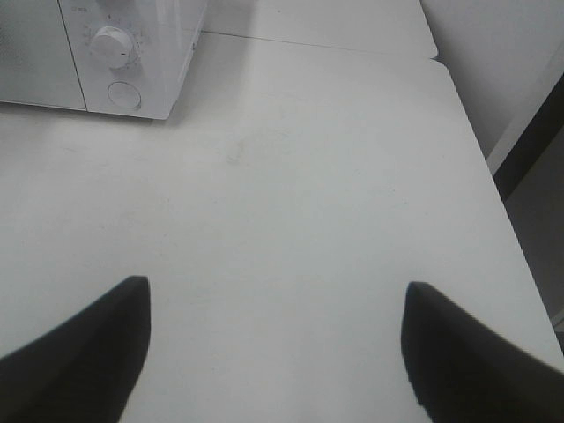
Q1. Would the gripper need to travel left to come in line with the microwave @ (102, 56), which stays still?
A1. Yes

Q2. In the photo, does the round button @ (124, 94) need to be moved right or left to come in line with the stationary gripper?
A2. Right

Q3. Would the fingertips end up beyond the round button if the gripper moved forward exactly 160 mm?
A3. No

